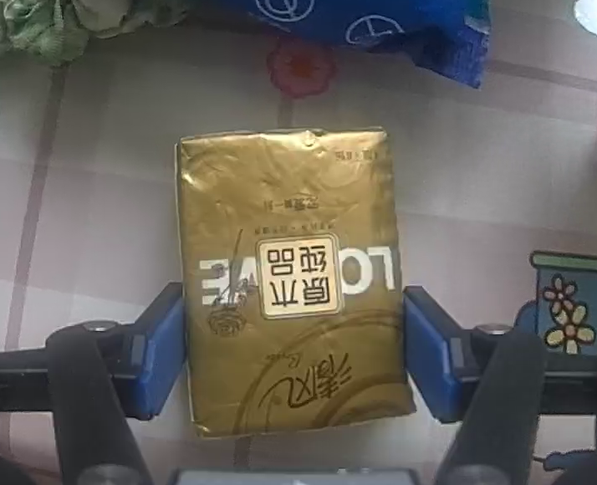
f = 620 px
[request] How far away does the spot at pixel x=583, y=104 sit from the point where this was shot?
[reply] approx. 201 millimeters
[request] How long would a straight line from the checked tabletop at pixel x=523, y=186 to the gold tissue pack at pixel x=293, y=278 be?
[reply] approx. 95 millimeters
[request] Are the camera and the gold tissue pack at pixel x=293, y=278 separated by more than 91 millimeters? Reply YES or NO.
[reply] YES
[request] How far away from the viewer does the checked tabletop at pixel x=523, y=186 sit?
[reply] approx. 197 millimeters
